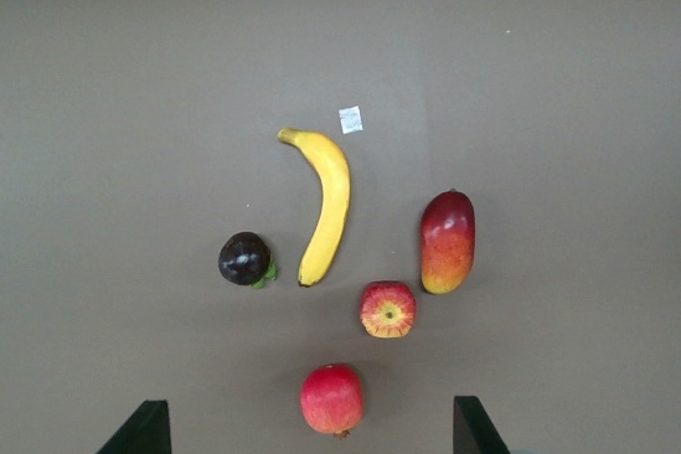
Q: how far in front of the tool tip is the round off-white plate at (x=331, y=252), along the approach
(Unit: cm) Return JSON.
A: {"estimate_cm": null}
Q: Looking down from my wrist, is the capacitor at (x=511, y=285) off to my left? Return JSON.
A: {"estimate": null}
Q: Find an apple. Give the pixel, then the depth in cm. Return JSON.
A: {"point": [388, 308], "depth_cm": 54.3}
